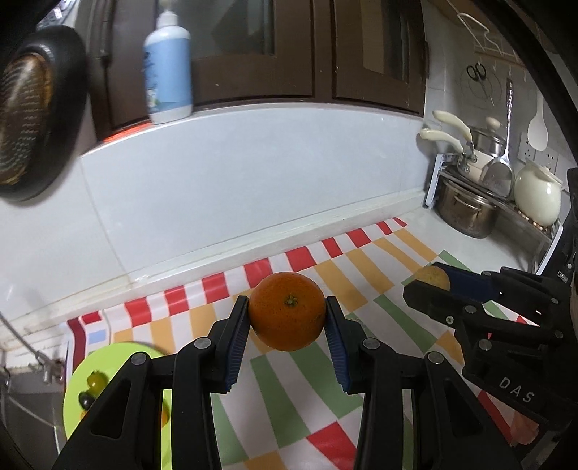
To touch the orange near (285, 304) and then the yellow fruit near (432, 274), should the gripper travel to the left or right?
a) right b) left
a)
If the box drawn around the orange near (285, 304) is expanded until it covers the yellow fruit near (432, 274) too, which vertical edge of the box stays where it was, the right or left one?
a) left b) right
a)
